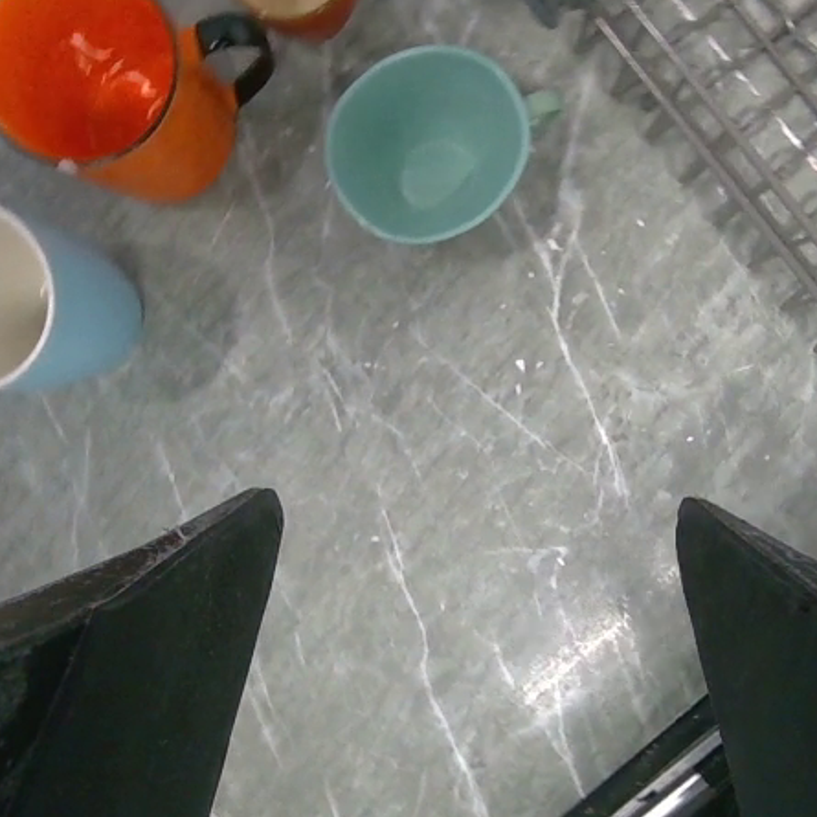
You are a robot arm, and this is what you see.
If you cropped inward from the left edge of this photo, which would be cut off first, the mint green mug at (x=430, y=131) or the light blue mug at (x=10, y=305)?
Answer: the light blue mug
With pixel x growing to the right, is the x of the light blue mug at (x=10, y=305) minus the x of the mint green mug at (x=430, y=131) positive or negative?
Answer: negative
